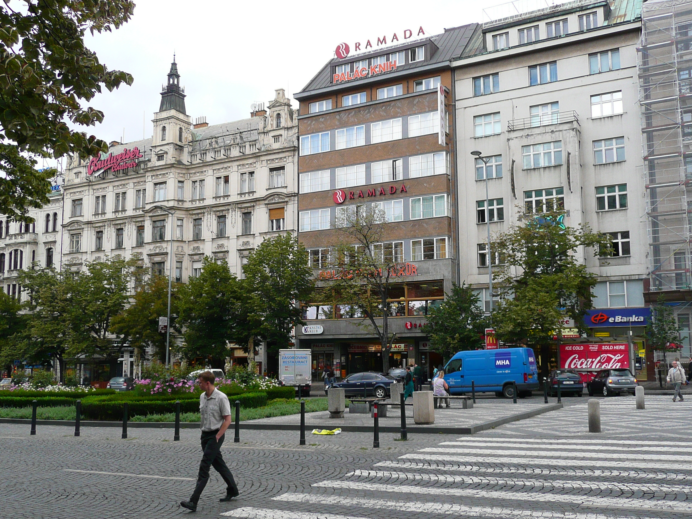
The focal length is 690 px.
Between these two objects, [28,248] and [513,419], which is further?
[28,248]

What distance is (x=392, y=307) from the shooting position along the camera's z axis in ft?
156

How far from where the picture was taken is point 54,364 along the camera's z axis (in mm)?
61268

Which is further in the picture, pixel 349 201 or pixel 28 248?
pixel 28 248

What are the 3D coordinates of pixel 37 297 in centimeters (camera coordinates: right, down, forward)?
(-2465, 303, 5555)

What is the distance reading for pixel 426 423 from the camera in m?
17.1

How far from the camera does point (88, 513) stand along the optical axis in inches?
336

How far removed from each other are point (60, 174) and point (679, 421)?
2329 inches

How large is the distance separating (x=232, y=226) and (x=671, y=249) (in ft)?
109

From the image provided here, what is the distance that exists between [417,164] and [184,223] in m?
22.7

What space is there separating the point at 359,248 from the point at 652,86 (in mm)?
20086

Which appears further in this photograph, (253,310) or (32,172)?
(253,310)

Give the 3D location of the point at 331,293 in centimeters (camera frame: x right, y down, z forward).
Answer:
(-92, 220, 4453)

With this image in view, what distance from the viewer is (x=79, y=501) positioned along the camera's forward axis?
9284 millimetres

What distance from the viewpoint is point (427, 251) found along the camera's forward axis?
152 feet

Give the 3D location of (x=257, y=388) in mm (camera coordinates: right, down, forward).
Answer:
(-3509, 5164, 27521)

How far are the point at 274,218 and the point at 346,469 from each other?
44.6 m

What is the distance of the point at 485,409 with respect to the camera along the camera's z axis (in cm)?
2343

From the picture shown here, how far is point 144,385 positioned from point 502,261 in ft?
76.4

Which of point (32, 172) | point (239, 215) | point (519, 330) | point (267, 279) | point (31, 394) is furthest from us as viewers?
point (239, 215)

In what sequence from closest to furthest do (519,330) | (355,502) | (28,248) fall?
(355,502) → (519,330) → (28,248)

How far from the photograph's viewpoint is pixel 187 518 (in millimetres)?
8042

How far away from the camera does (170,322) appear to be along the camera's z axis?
2049 inches
